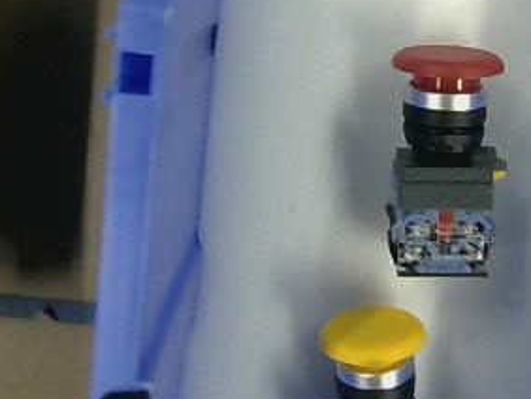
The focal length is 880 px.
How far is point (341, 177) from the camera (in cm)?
32.7
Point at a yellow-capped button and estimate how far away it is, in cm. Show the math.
Location: (375, 337)
Edge pixels: (321, 339), (424, 339)
Span in pixels = 424 - 321 = 103 px
Actual span ≈ 3.7 cm
Distance from the camera = focal length · actual span / span in pixels = 880 · 3.7 / 103 = 31.6 cm
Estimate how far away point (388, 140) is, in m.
0.326
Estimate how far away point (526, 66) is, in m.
0.324
